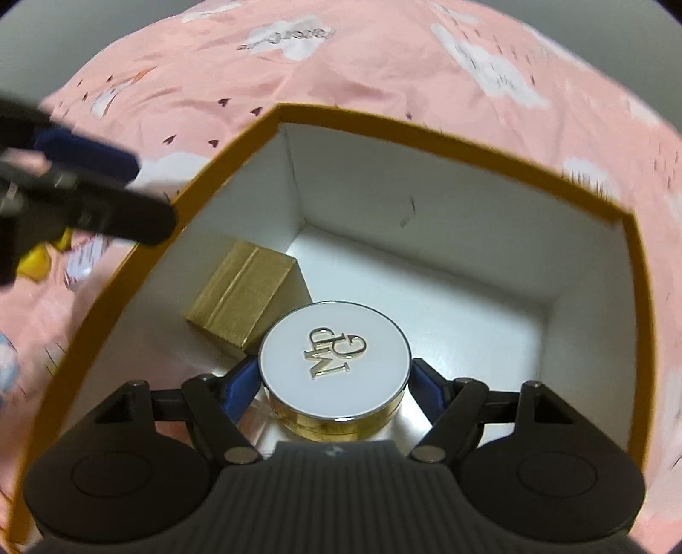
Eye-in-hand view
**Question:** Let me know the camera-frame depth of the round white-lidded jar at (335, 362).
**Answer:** 13.1 centimetres

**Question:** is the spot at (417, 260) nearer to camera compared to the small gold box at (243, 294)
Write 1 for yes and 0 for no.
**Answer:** 0

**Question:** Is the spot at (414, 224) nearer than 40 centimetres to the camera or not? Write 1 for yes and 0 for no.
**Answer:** 1

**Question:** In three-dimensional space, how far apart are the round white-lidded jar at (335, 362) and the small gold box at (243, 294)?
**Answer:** 6.9 centimetres

